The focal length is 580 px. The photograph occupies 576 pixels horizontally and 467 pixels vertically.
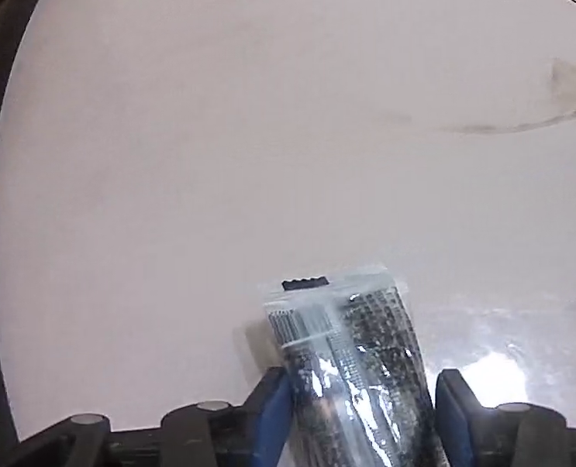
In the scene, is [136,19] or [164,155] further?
[136,19]

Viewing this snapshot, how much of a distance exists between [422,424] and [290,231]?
91 mm

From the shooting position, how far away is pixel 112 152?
0.234m

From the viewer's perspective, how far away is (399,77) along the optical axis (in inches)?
9.91

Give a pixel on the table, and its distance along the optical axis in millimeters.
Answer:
[304, 61], 258 millimeters

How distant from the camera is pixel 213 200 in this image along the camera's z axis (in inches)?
8.65

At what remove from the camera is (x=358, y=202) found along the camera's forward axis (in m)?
0.218

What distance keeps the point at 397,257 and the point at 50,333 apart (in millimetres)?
129

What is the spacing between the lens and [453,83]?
9.86 inches

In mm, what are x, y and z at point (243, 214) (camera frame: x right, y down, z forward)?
(-17, -7, 216)

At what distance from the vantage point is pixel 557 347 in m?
0.185

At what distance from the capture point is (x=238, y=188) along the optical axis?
22.2 centimetres

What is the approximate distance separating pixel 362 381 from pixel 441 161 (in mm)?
112

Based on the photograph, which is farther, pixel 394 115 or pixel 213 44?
pixel 213 44

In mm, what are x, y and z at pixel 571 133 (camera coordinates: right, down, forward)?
(126, -46, 235)

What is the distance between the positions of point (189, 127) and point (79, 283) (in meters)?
0.080

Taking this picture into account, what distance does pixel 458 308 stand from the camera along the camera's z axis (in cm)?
19.4

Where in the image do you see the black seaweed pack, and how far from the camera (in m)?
[350, 363], 0.151 m

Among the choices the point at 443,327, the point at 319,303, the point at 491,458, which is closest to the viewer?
the point at 491,458
